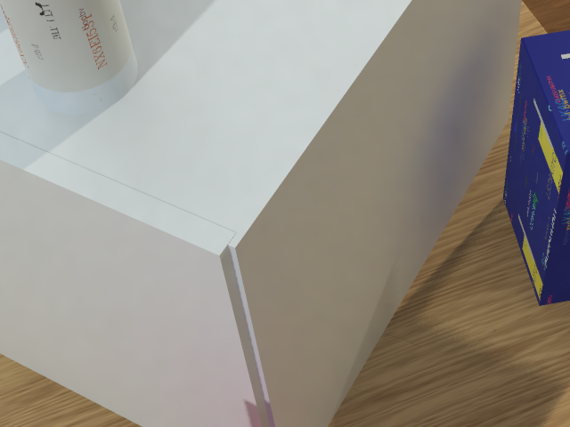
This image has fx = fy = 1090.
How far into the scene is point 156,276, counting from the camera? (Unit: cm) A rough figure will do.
50 centimeters.

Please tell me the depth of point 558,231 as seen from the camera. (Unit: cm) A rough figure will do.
64 centimeters.

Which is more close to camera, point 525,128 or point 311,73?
Point 311,73.

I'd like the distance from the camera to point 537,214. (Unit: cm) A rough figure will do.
67 centimeters.

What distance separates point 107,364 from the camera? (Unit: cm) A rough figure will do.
63 centimeters.

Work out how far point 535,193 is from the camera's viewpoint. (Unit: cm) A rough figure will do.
67 centimeters.

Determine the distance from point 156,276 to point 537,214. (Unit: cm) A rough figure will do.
28 centimeters.

